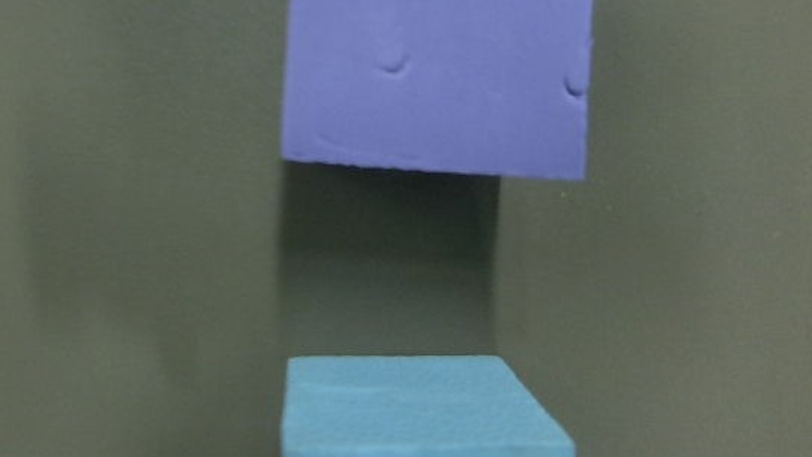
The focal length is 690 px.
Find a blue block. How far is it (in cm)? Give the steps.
Location: (385, 421)
Edge pixels: (282, 422), (556, 422)
Span in pixels = 556 - 282 = 274 px
Physical span ≈ 5.8 cm
Distance from the camera = focal length · physical span / span in pixels = 690 · 5.8 / 274 = 14.6 cm
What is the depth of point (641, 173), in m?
0.20
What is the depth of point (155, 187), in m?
0.19
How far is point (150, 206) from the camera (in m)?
0.19
